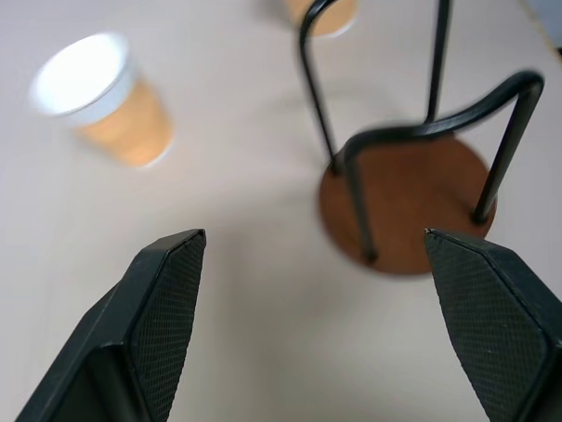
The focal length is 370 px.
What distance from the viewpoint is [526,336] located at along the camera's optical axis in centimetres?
6.3

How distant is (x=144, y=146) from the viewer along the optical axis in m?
0.301

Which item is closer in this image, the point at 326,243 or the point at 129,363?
the point at 129,363

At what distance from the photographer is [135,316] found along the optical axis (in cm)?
6.2

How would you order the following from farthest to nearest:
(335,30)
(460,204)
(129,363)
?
(335,30) → (460,204) → (129,363)

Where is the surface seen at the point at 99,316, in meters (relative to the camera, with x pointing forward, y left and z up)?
(0.062, 0.031, -0.018)

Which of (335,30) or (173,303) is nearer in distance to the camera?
(173,303)

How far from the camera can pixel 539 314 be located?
0.203ft

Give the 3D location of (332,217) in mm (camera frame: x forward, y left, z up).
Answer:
(239, -33, -5)

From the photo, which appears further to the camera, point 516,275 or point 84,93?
point 84,93

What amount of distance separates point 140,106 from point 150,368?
252 mm

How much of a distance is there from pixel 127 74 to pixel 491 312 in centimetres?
26.7

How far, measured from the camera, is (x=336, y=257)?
23.1cm

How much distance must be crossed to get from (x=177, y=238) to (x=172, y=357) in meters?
0.028

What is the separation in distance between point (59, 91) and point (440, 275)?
0.295m

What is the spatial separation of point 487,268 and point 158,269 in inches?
2.59

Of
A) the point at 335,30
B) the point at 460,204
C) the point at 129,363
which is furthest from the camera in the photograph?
the point at 335,30

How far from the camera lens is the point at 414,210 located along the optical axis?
224mm

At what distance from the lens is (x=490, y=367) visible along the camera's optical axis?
7.2cm

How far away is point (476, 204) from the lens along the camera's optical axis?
0.702 feet

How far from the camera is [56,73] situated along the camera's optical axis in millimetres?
277

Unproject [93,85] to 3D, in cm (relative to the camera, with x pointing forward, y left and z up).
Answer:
(27.5, 14.3, 9.6)
